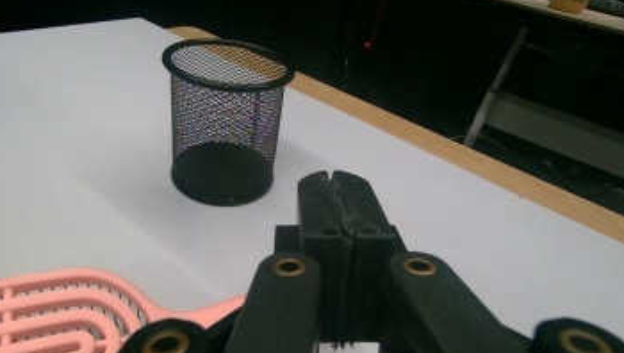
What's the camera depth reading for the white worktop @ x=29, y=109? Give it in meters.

About 0.34 m

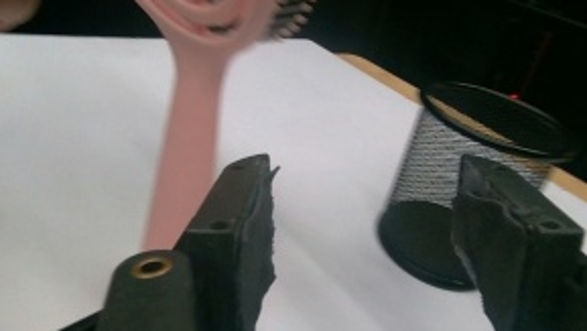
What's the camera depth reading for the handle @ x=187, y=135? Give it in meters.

About 0.16 m

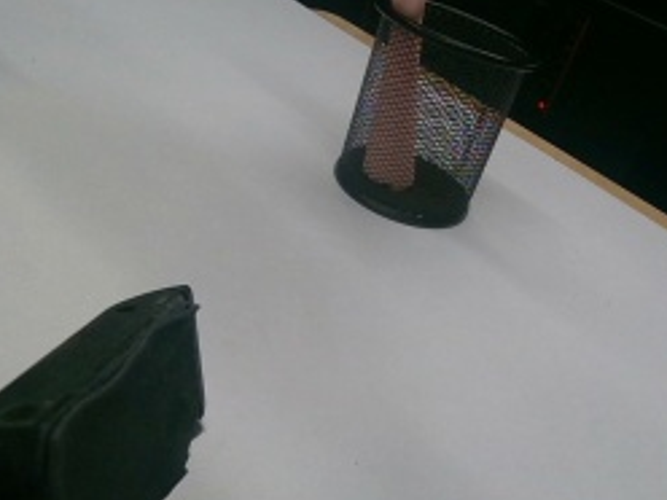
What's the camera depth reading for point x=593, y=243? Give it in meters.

About 0.36 m

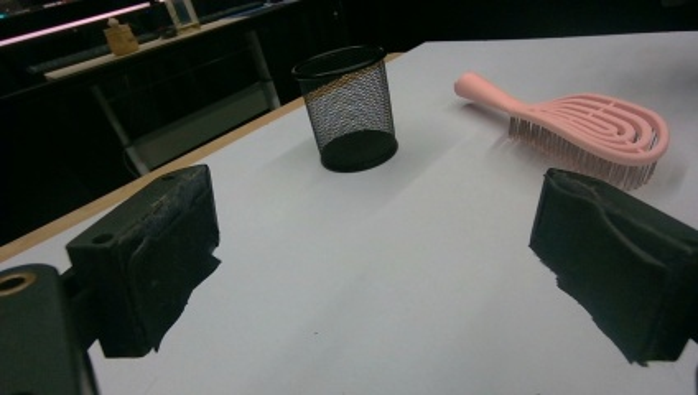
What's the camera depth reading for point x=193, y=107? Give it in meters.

About 1.73 m

